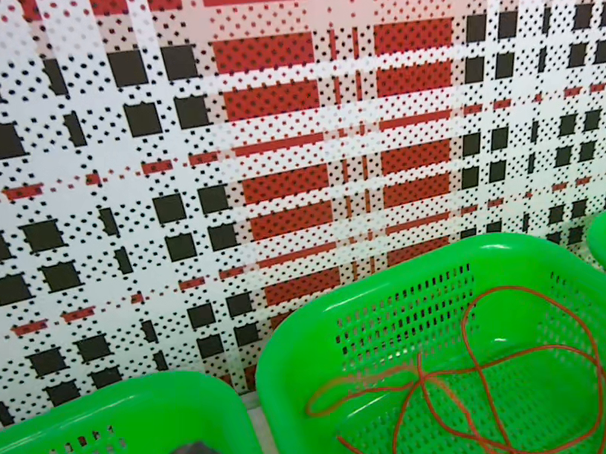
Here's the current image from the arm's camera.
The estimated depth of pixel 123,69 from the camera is 369 mm.
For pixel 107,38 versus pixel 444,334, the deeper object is pixel 444,334.
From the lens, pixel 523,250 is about 415 mm away.
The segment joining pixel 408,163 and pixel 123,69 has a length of 223 mm.
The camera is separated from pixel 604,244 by 401 mm.
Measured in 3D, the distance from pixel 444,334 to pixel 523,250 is 100 mm.
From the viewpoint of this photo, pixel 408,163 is 442 mm away.
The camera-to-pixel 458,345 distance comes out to 443 mm.
